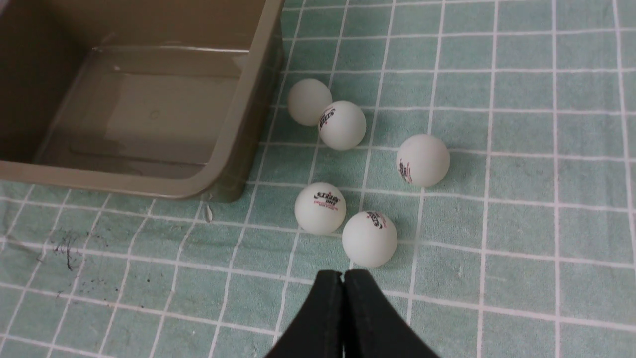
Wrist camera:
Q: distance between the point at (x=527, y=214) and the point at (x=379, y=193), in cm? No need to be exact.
About 11 centimetres, straight-line.
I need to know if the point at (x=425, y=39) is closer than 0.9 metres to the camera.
yes
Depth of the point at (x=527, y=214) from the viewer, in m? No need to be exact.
Looks like 0.34 metres.
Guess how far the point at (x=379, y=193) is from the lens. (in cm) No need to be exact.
Roughly 37 centimetres.
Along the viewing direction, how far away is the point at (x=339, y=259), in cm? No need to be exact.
The point at (x=339, y=259) sits about 35 centimetres away.
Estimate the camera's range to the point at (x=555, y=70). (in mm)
About 380 millimetres.
